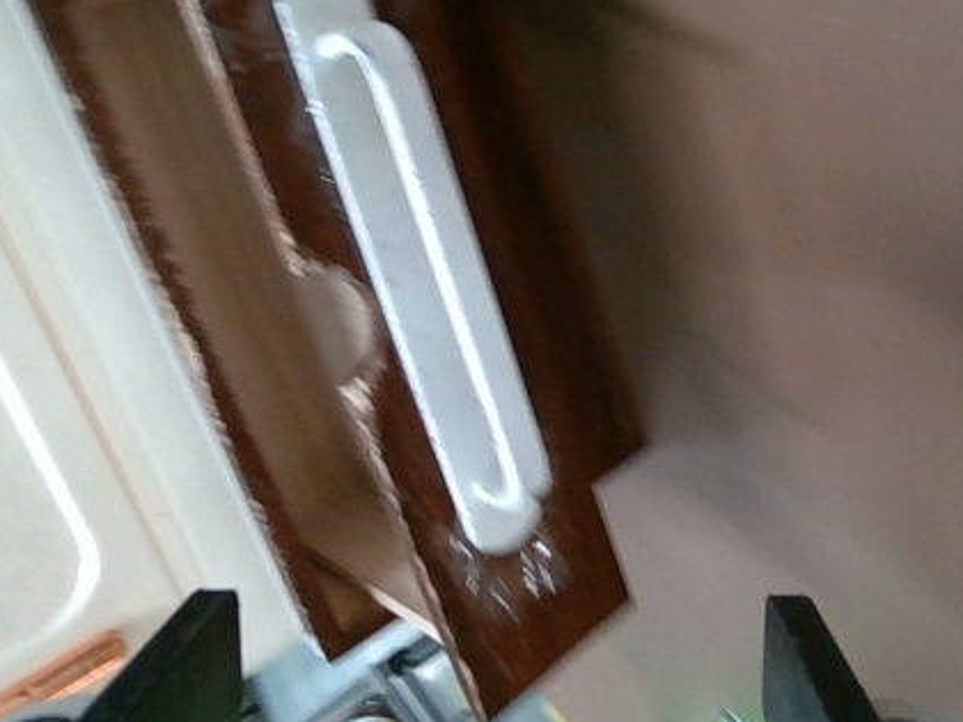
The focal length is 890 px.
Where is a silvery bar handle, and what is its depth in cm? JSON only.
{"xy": [423, 289], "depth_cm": 29.7}
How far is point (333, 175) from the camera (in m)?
0.29
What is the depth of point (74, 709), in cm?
35.0
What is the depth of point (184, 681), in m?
0.12
